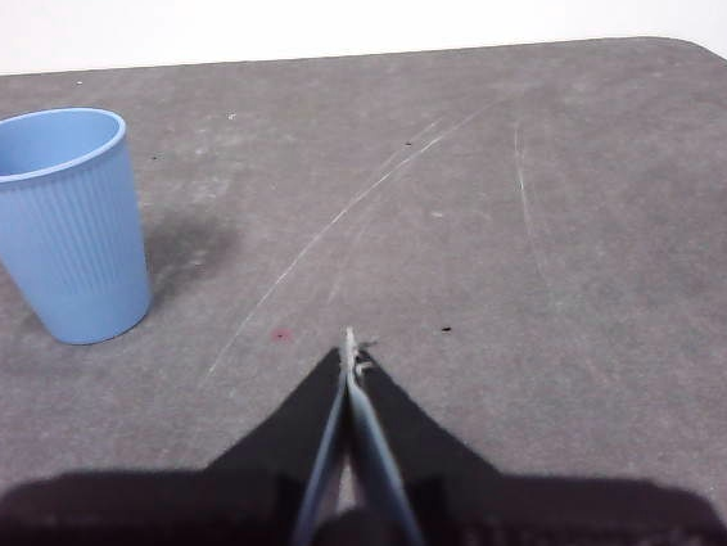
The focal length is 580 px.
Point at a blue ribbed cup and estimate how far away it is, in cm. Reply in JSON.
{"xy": [44, 179], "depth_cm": 25.5}
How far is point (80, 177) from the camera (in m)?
0.266
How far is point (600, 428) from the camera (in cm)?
25.2
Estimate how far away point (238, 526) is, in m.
0.052
